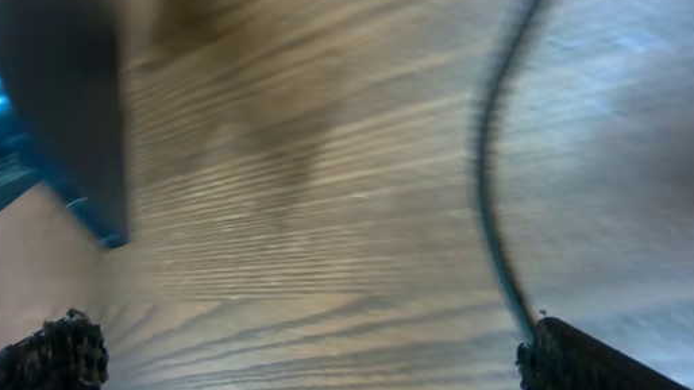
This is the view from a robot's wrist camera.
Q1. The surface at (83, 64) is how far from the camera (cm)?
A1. 14.5

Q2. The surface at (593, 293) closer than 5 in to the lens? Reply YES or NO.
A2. NO

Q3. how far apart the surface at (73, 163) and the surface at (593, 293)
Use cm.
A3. 17.0

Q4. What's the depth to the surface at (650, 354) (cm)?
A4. 15.1

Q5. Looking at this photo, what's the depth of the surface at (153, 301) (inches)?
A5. 12.0

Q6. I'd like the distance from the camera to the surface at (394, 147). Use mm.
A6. 187

